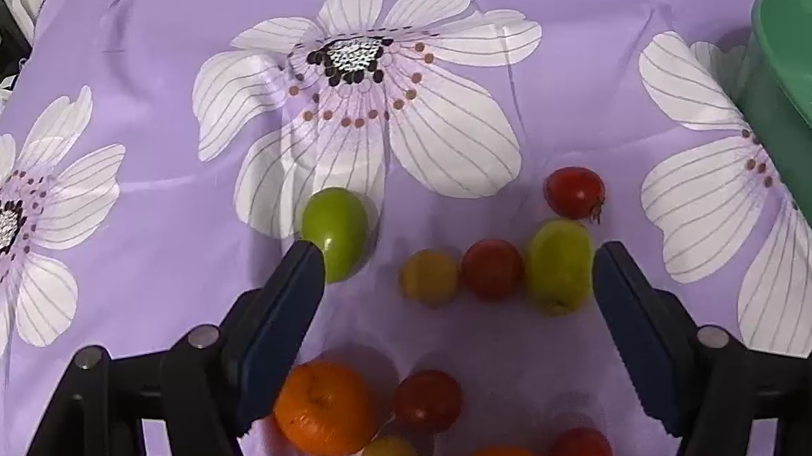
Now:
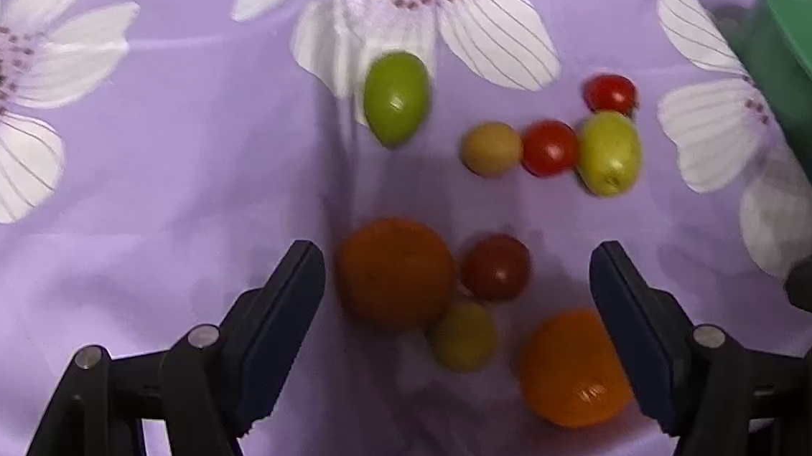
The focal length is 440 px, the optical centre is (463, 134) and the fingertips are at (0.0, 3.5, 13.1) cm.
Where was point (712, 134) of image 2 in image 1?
[705, 209]
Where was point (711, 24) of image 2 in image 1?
[704, 71]
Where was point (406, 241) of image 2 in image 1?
[322, 387]
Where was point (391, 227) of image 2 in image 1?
[310, 376]
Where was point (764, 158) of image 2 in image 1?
[768, 228]
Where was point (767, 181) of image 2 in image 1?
[771, 256]
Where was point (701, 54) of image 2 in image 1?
[692, 113]
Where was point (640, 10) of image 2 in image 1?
[619, 72]
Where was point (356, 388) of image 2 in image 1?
out of view
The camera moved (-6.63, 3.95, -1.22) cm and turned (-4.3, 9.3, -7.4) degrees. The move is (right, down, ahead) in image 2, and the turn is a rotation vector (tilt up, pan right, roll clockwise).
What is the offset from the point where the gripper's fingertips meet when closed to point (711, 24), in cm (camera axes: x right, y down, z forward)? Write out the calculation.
In image 1: (704, 71)
Lens distortion: too large to triangulate
Depth by eye ≈ 27.6 cm
Right of the camera ≈ 18.0 cm
Down from the camera ≈ -8.1 cm
From the fingertips = (right, down, depth) − fingertips = (18.0, -8.1, 27.6) − (0.0, 3.5, 13.1) = (18.0, -11.6, 14.5) cm
Is that point where the fingertips would close? no
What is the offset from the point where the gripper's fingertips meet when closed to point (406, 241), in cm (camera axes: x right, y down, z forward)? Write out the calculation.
In image 1: (322, 387)
Lens distortion: too large to triangulate
Depth by eye ≈ 14.4 cm
Right of the camera = (x − centre x) × depth / focal length = (406 − 463) × 14.4 / 440 = -1.9 cm
Down from the camera = (y − centre y) × depth / focal length = (241 − 134) × 14.4 / 440 = 3.5 cm
From the fingertips = (right, down, depth) − fingertips = (-1.9, 3.5, 14.4) − (0.0, 3.5, 13.1) = (-1.9, 0.0, 1.3) cm
Is that point where the fingertips would close? maybe
